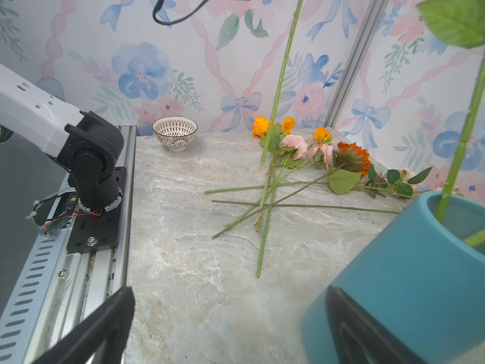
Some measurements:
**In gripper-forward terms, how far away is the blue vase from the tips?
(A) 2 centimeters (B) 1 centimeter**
(A)

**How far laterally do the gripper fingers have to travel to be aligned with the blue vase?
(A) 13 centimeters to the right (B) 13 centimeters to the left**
(A)

